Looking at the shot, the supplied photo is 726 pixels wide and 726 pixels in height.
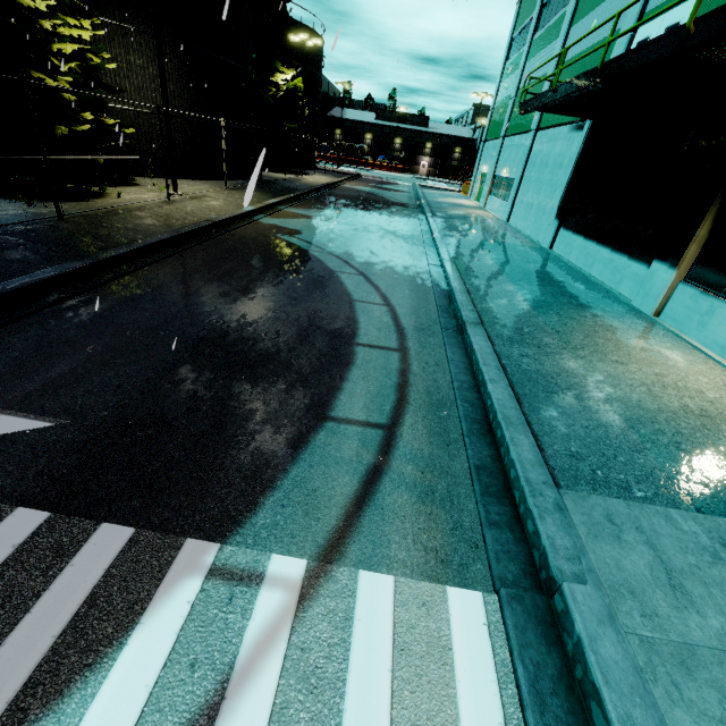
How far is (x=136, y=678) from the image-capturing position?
84.5 inches

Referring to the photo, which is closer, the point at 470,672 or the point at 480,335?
the point at 470,672

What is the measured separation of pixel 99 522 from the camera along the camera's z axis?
2930 mm

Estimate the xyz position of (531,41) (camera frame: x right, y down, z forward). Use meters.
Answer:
(11.57, -22.09, 24.94)

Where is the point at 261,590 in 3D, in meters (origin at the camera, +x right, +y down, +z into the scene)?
(-0.74, 1.67, 2.66)

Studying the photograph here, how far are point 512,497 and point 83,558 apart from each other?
3.70 metres

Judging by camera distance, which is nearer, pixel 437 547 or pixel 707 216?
pixel 437 547

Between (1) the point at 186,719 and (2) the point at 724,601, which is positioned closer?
(1) the point at 186,719

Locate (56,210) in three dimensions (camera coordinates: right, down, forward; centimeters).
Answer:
(-825, -410, 976)

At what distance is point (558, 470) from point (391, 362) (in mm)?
2731

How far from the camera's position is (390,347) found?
630 centimetres

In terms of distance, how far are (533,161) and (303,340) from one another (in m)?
21.3

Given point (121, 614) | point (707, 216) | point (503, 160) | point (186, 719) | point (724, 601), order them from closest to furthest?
point (186, 719) < point (121, 614) < point (724, 601) < point (707, 216) < point (503, 160)

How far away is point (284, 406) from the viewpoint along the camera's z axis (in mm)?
4516

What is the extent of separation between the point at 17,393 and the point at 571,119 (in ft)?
71.5

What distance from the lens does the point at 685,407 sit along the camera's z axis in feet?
18.8

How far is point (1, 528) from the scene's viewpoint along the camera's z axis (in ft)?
9.14

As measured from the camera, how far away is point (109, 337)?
5.34 metres

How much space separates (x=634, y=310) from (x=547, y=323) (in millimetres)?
3470

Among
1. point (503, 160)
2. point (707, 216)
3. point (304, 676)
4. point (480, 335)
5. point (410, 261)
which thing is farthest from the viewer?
point (503, 160)

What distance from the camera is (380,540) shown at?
10.3ft

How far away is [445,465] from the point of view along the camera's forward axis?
4012 mm

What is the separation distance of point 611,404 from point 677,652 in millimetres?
4086
